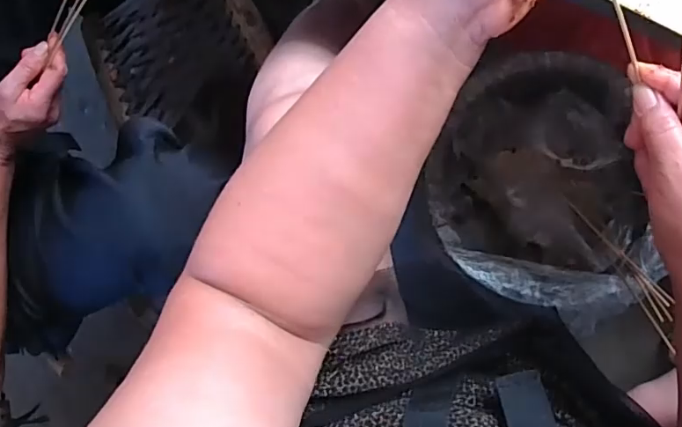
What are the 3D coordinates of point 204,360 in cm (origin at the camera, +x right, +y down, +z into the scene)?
(-6.7, 6.7, 24.2)

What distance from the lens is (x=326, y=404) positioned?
38.3 centimetres

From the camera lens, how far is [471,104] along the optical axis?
546mm

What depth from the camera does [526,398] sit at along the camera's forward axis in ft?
1.11

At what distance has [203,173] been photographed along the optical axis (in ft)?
1.34

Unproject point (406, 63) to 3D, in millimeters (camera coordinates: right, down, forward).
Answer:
(30, -74, 259)

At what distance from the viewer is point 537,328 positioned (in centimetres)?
45.9

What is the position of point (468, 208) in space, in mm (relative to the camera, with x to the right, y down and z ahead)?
(134, -5, 561)

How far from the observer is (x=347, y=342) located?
37.4 cm

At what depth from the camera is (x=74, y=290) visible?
45.9 centimetres

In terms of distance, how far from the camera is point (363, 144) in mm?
272

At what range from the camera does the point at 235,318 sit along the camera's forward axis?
272 millimetres
